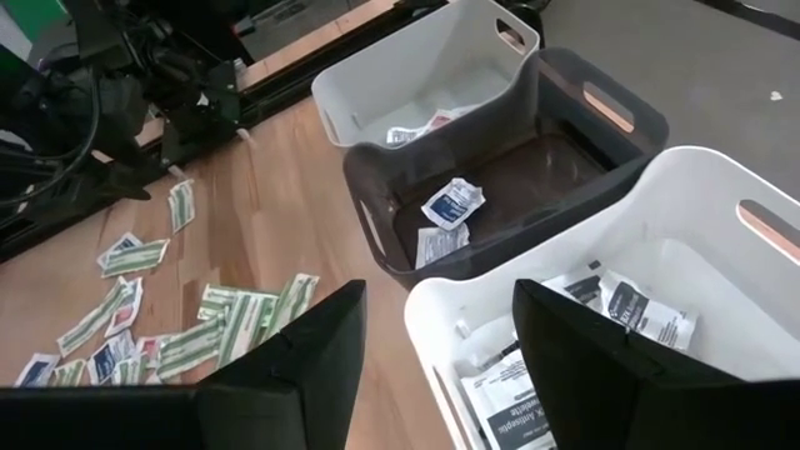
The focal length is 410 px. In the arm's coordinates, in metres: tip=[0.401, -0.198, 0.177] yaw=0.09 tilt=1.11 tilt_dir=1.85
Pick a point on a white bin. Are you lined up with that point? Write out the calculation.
White bin: at (700, 213)
Spot straight below the gripper: (522, 430)
Offset right in the image: about 0.126 m
Offset up in the image: about 0.106 m
Image right, in the arm's axes = (cos(yaw), sin(yaw)) = (cos(0.09), sin(0.09)) = (0.996, 0.090)
Image up, in the arm's axes = (-sin(yaw), cos(yaw)) = (-0.090, 0.996)
Move = offset right * image right + offset up * image up = 0.126 * (0.996, 0.090) + 0.106 * (-0.090, 0.996) = (0.116, 0.117) m
Target = tip + move = (0.401, -0.198) + (0.116, 0.117) = (0.517, -0.081) m
Length of the move = sqrt(0.116^2 + 0.117^2) = 0.165 m
Lined up (within 0.02 m)? 0.165 >= 0.02, so no
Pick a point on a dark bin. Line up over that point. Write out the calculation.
Dark bin: at (525, 188)
Spot straight below the gripper: (522, 430)
Offset right in the image: about 0.033 m
Offset up in the image: about 0.191 m
Image right, in the arm's axes = (cos(yaw), sin(yaw)) = (cos(0.09), sin(0.09)) = (0.996, 0.090)
Image up, in the arm's axes = (-sin(yaw), cos(yaw)) = (-0.090, 0.996)
Move = offset right * image right + offset up * image up = 0.033 * (0.996, 0.090) + 0.191 * (-0.090, 0.996) = (0.016, 0.193) m
Target = tip + move = (0.401, -0.198) + (0.016, 0.193) = (0.417, -0.005) m
Length of the move = sqrt(0.016^2 + 0.193^2) = 0.194 m
Lined up already (within 0.02 m)? 0.194 >= 0.02, so no
